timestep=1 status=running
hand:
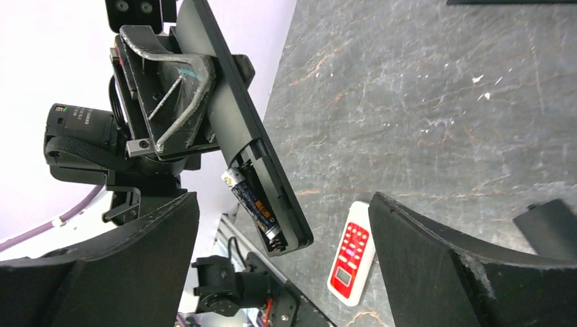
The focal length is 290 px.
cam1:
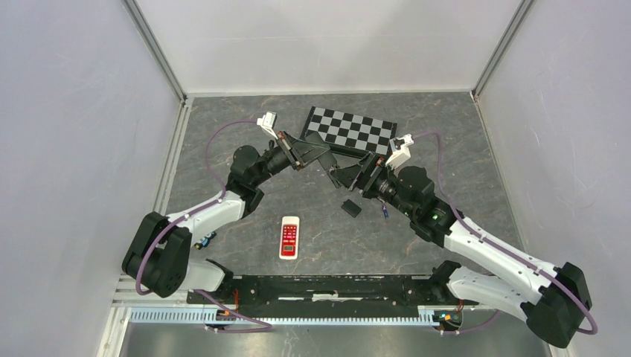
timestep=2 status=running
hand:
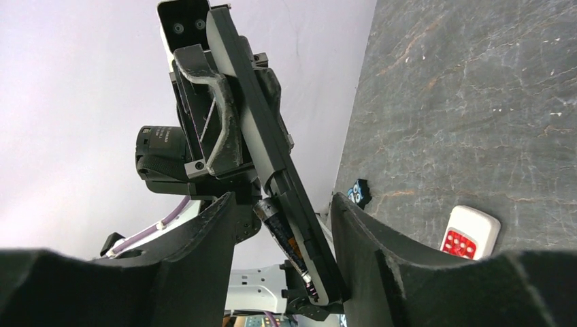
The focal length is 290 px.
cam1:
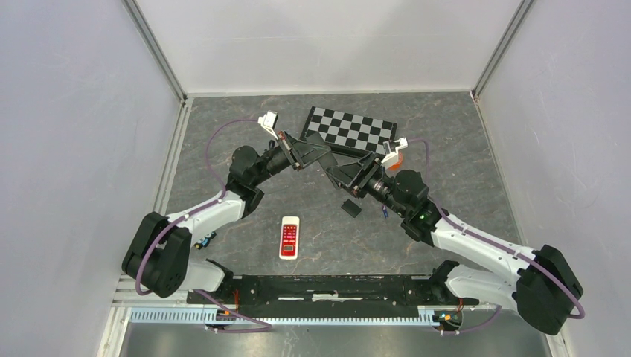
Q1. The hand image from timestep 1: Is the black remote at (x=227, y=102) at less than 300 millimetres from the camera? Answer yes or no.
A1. Yes.

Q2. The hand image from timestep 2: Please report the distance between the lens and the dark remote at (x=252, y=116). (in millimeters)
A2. 130 millimetres.

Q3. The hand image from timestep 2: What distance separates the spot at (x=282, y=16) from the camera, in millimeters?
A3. 711 millimetres.

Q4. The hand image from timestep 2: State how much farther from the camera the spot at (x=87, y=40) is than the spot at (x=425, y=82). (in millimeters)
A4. 174 millimetres.

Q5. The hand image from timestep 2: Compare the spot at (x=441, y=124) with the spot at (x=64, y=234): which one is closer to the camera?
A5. The spot at (x=441, y=124).

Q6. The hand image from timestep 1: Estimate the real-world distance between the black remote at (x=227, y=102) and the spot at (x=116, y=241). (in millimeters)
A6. 88 millimetres.

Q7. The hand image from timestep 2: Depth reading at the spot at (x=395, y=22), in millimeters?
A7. 577 millimetres.

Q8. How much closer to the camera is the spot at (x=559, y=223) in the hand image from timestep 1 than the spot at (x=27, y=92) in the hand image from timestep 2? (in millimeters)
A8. 389 millimetres.

